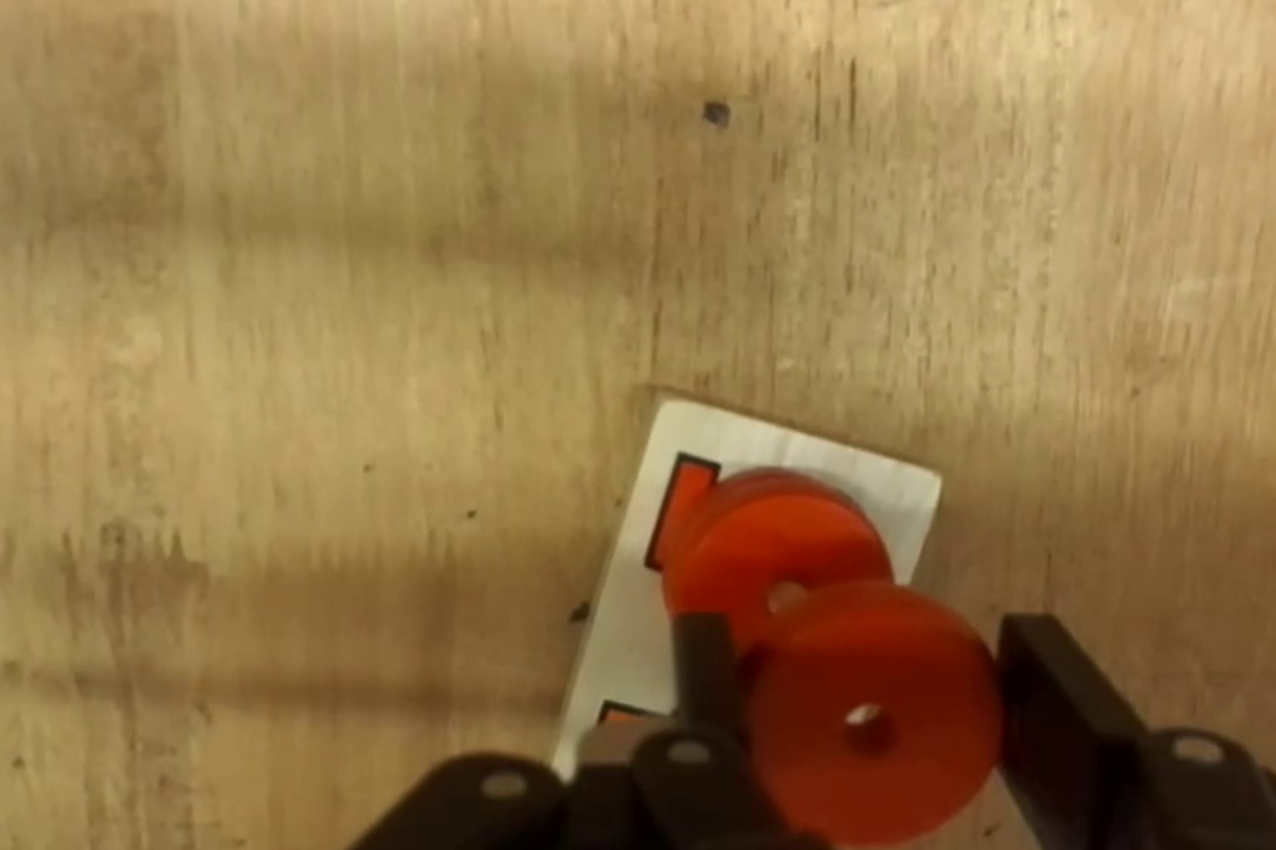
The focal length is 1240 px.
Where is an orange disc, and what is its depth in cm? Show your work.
Position in the image: (869, 666)
Opposite edges: (870, 583), (878, 843)
Span in pixels = √((878 - 870)² + (843 - 583)²) = 260 px
Actual span ≈ 3.4 cm
Depth = focal length × actual span / span in pixels = 1240 × 3.4 / 260 = 16.2 cm
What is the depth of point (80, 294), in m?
0.211
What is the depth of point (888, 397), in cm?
22.8
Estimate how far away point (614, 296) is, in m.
0.219
